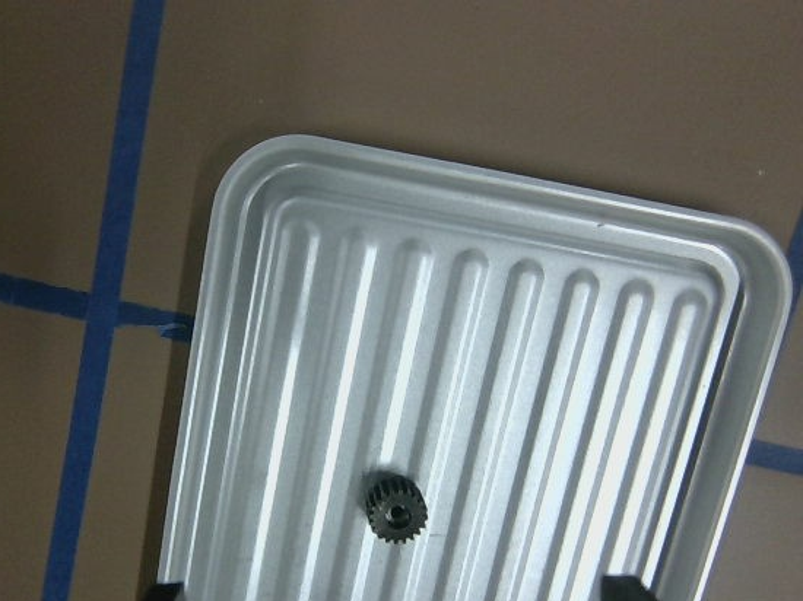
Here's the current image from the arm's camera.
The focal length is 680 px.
1. At what distance from the camera does the small black toothed bearing gear near 396,509 appear in centimeters?
24.7
2. Can you estimate how wide the small black toothed bearing gear near 396,509 actually is in centimeters?
2.0
